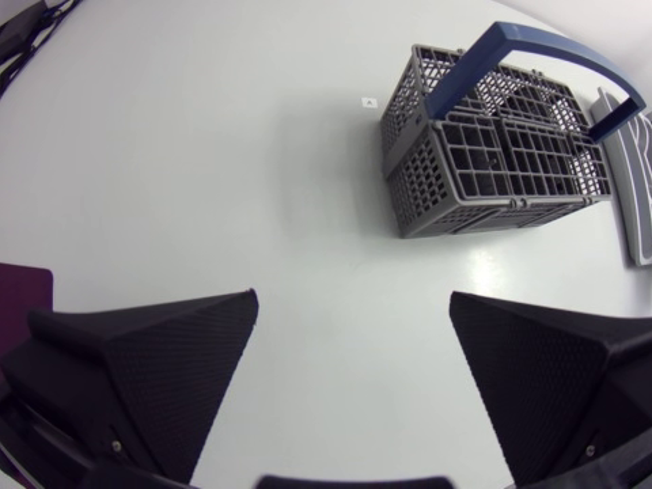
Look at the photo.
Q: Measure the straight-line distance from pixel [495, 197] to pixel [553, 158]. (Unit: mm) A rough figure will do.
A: 97 mm
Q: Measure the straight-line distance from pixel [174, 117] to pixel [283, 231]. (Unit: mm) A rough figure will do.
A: 187 mm
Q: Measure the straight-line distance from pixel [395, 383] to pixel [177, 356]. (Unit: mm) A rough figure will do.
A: 258 mm
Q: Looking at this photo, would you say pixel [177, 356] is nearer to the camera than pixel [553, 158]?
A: yes
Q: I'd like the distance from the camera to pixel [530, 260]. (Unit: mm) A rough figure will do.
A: 319 mm
